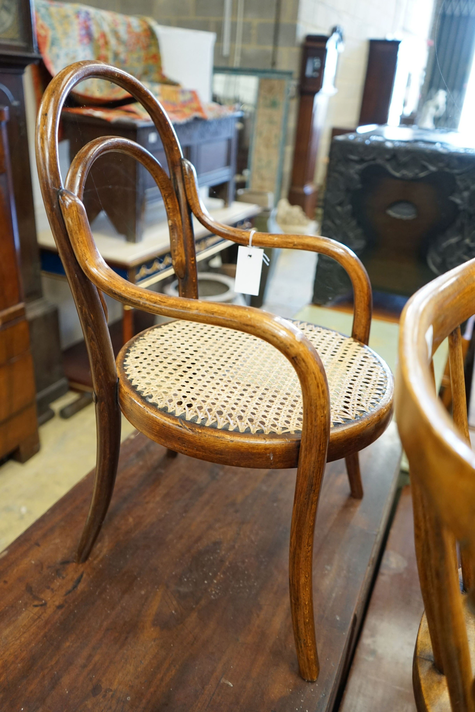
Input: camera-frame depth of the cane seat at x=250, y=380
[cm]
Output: 81.6
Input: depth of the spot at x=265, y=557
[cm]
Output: 91.9
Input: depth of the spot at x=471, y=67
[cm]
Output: 115.4
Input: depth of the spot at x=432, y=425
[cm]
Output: 43.1
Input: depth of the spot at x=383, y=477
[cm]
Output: 109.4
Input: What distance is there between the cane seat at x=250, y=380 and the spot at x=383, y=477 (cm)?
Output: 37.7
